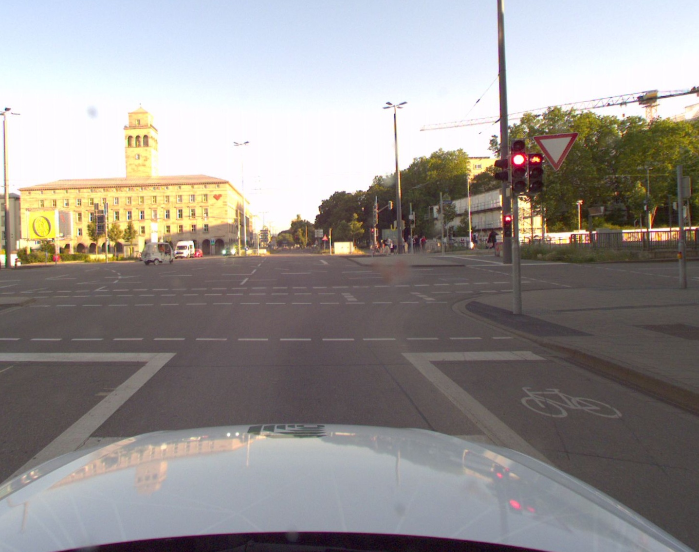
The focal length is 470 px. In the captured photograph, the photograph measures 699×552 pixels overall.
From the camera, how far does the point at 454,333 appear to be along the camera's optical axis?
8.47 metres

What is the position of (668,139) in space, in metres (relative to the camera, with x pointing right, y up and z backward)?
(41.40, 18.09, -68.84)

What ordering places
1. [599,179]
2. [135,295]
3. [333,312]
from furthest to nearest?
[599,179] > [135,295] > [333,312]

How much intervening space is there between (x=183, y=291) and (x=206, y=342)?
8.42 m

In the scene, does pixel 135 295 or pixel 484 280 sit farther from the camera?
pixel 484 280

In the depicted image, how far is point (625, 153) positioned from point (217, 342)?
84.0 meters

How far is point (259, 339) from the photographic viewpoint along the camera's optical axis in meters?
7.70

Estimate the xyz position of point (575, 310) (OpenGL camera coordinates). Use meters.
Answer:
(4.65, -0.67, -10.91)

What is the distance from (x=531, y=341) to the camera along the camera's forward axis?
7.95m

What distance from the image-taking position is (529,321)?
9540 mm

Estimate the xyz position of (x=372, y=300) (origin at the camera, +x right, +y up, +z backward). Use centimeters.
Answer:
(49, -63, -1280)

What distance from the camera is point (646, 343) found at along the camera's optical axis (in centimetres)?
750

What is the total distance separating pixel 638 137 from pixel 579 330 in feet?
268

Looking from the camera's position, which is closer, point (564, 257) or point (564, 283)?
point (564, 283)

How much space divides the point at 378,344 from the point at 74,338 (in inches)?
198

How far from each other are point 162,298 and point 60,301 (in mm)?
2945

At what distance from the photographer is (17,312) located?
10302mm

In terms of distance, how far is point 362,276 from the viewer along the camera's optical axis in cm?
2074

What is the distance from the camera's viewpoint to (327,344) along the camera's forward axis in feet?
24.4

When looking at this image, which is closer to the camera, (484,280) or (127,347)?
(127,347)

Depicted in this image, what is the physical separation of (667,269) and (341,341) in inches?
729

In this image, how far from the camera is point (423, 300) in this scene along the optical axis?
13.0 meters

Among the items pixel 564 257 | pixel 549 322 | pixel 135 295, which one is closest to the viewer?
pixel 549 322
